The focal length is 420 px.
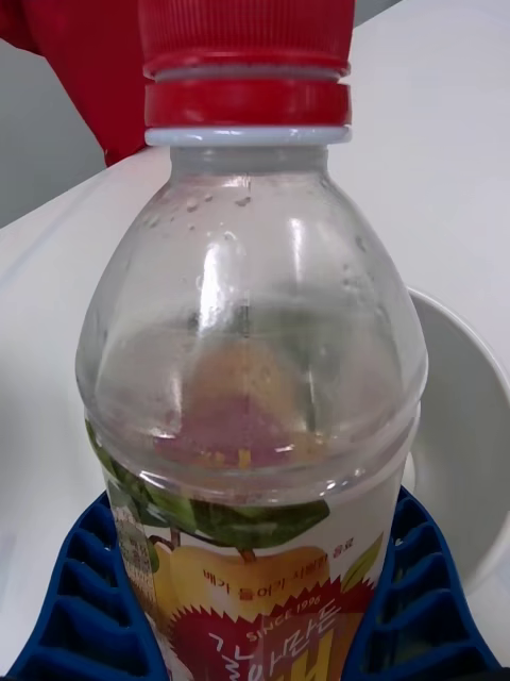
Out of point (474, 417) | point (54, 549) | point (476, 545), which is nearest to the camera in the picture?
point (476, 545)

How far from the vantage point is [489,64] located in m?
0.617

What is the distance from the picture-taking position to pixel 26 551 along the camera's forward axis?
472 millimetres

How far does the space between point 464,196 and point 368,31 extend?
0.389m

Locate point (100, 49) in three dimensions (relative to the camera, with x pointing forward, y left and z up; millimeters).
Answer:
(567, 206, 404)

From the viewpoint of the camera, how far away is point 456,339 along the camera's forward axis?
0.262m

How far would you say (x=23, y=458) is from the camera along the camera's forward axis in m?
0.520

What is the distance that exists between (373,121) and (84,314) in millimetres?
513

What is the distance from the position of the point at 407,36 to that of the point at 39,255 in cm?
69.7

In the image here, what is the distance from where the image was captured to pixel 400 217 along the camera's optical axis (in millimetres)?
546

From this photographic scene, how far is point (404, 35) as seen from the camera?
68.2 cm

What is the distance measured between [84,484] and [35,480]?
0.217 ft

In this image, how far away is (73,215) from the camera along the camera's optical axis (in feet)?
2.227

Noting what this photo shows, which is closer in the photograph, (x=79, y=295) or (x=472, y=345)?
(x=472, y=345)

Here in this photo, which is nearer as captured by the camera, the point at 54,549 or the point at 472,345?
the point at 472,345

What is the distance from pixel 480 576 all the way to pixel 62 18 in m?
0.711

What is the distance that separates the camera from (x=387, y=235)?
1.772 ft

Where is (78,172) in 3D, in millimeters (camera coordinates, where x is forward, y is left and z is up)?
(1279, 532, 527)

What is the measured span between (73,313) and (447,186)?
54.3 centimetres

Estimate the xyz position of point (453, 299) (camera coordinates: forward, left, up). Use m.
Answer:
(0.486, -0.237, 0.052)

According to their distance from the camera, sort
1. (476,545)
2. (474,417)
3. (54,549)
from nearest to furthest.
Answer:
(476,545)
(474,417)
(54,549)

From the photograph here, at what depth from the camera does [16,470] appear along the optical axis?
0.514m

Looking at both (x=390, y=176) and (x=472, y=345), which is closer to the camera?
(x=472, y=345)
